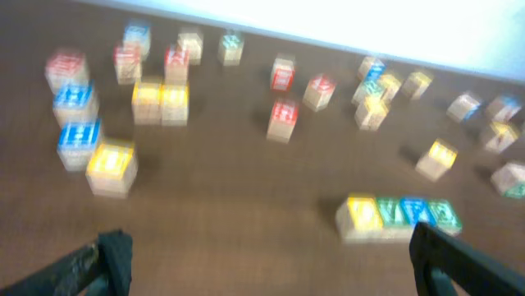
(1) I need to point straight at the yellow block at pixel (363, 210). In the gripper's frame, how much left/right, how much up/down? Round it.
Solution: 0.10 meters to the right, 0.10 meters down.
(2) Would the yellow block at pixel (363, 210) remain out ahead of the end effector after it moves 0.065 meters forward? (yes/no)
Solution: yes
